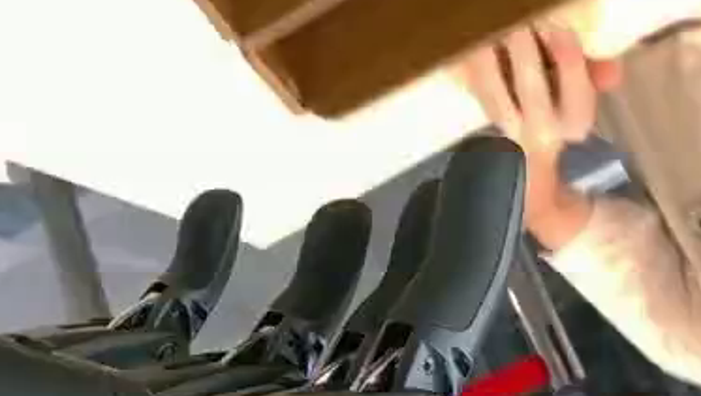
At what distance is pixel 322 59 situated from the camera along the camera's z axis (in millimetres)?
244

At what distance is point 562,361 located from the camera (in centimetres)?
136.8

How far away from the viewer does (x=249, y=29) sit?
21.9 cm

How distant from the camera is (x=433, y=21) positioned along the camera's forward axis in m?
0.23

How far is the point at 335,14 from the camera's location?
24.8 cm
